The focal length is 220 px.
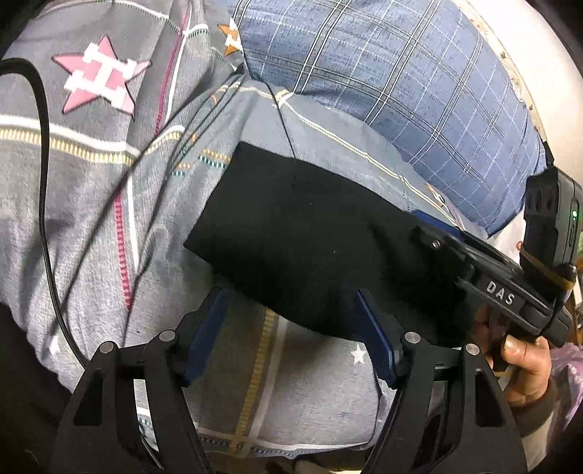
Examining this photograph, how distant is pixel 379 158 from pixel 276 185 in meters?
0.238

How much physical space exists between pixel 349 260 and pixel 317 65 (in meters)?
0.359

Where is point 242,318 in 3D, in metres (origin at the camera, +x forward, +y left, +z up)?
(0.141, 0.030, -0.053)

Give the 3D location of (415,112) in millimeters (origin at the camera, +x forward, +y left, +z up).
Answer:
(361, -266, 266)

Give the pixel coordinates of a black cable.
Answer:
(42,204)

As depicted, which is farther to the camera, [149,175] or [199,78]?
[199,78]

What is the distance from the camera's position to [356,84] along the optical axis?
0.334 metres

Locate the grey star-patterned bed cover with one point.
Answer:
(91,204)

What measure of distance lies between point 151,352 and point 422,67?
0.554 metres

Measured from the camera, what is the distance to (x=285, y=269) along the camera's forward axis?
6.10 inches

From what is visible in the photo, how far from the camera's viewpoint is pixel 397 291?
18.0cm

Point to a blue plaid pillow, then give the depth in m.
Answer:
(401,73), 0.309 m

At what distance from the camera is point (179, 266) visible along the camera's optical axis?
0.133 m

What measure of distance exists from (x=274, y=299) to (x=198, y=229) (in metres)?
0.070

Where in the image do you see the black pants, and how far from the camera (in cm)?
(302,233), 16.8 cm

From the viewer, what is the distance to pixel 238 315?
0.141m

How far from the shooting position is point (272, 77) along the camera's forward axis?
343 mm

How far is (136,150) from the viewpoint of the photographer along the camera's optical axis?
0.445 ft

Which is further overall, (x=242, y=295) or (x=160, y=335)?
(x=242, y=295)

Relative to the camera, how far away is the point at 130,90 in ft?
0.399

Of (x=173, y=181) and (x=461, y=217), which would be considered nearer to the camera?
(x=173, y=181)
